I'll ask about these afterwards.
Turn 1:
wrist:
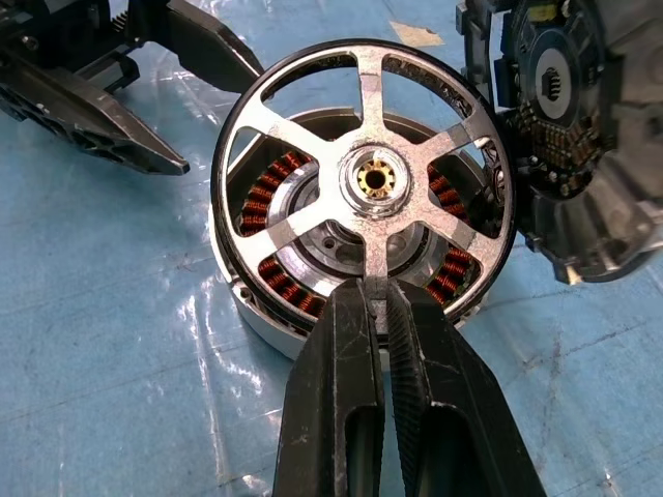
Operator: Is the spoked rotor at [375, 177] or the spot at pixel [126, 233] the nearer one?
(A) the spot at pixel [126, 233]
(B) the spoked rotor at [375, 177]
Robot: (B)
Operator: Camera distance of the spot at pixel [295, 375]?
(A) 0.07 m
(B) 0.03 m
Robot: (A)
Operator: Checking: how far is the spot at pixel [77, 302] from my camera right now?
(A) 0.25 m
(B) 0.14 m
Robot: (B)
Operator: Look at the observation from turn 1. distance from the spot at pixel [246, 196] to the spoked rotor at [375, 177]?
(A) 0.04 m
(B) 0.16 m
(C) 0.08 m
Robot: (A)
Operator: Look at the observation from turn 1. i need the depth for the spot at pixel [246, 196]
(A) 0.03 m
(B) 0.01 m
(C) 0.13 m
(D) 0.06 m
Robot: (C)
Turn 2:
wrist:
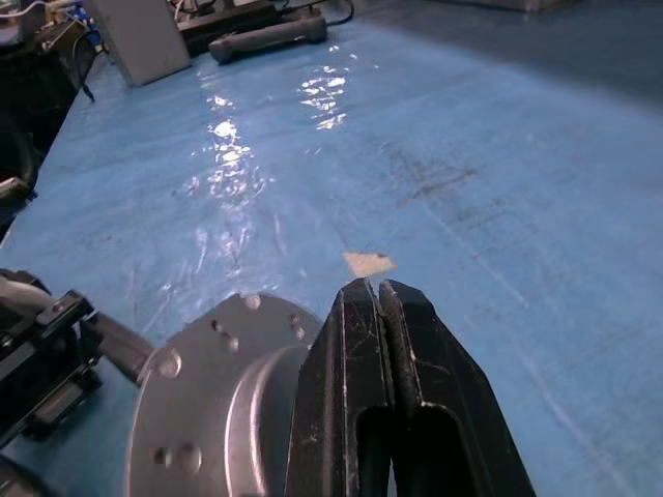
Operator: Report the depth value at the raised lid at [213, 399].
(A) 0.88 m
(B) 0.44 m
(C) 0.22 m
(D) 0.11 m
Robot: (D)
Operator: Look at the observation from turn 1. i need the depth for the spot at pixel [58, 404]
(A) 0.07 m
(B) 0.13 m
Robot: (B)
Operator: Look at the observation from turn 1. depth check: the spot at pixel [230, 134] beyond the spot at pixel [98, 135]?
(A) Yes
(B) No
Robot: (B)
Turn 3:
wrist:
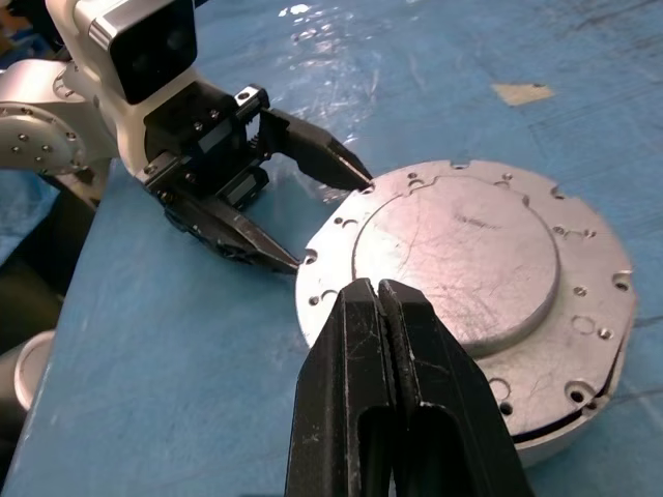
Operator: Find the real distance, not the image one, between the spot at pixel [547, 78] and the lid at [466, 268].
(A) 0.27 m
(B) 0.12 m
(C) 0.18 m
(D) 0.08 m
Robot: (C)
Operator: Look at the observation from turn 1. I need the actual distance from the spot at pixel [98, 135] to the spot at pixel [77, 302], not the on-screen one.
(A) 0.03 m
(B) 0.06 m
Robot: (B)
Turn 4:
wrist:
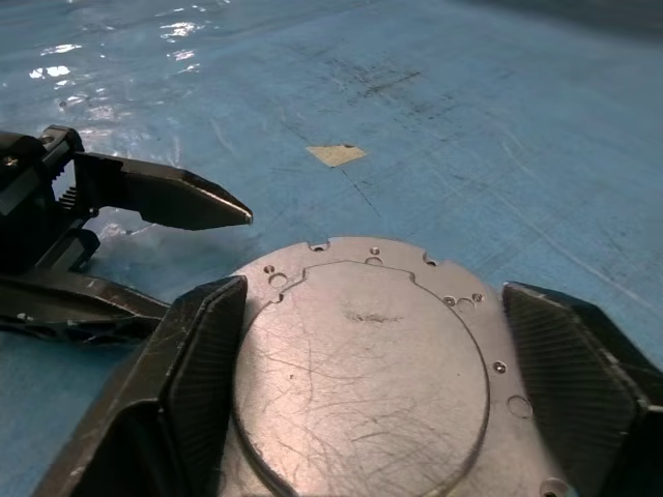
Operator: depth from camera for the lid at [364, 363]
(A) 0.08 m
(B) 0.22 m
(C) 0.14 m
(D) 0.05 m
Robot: (A)
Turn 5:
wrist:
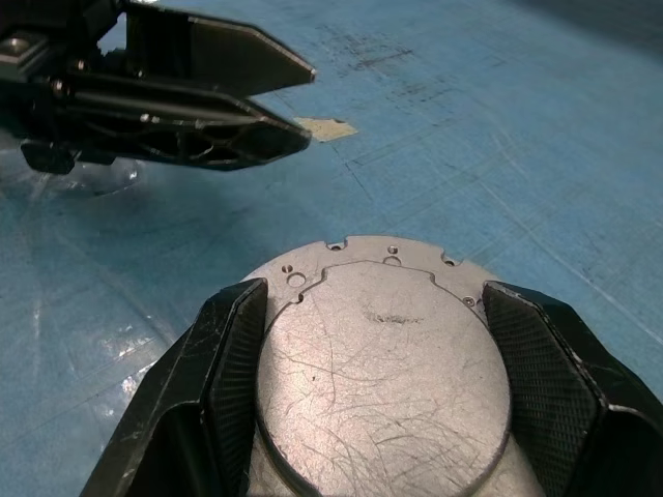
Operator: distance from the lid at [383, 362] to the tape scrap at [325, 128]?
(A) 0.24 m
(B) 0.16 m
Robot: (B)
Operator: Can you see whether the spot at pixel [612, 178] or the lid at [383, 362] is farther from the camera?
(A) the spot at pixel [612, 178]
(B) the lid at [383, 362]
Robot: (A)
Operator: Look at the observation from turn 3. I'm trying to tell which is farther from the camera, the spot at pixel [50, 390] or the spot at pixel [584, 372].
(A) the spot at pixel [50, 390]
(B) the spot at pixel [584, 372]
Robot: (A)
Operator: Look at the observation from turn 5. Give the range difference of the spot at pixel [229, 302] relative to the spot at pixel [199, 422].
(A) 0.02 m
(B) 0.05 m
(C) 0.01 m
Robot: (A)
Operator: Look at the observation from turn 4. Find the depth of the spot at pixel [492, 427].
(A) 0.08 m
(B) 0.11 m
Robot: (A)
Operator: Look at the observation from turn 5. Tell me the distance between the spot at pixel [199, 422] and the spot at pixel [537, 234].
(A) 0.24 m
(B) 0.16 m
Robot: (B)
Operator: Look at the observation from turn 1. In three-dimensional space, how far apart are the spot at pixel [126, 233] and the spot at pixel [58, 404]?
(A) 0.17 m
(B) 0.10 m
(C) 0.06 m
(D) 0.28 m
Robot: (C)
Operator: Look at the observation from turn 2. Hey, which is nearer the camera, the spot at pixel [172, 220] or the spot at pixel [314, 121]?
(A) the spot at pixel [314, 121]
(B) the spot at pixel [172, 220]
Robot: (B)
